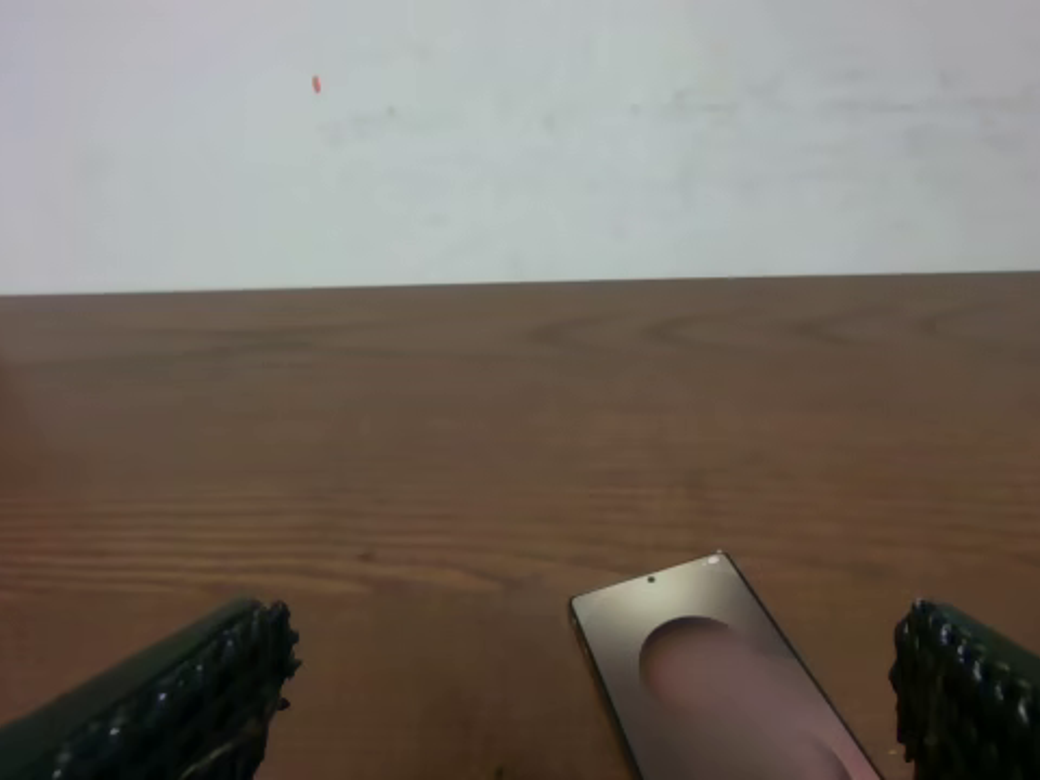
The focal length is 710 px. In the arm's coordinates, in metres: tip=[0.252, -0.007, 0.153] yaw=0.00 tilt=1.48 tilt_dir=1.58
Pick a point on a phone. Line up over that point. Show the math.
Phone: at (716, 703)
Going straight down, the gripper lands: below the picture
Error right in the picture ≈ 0.042 m
Error up in the picture ≈ 0.097 m
Picture right, in the arm's axes = (cos(yaw), sin(yaw)) = (cos(0.00), sin(0.00)) = (1.000, 0.000)
Picture up, in the arm's axes = (-sin(yaw), cos(yaw)) = (0.000, 1.000)
Move = error right × picture right + error up × picture up = 0.042 × (1.000, 0.000) + 0.097 × (0.000, 1.000) = (0.042, 0.097) m
Target = tip + move = (0.252, -0.007) + (0.042, 0.097) = (0.294, 0.090) m
Length of the move = √(0.042² + 0.097²) = 0.106 m
Lined up before moving (within 0.02 m)? 0.106 ≥ 0.02, so no
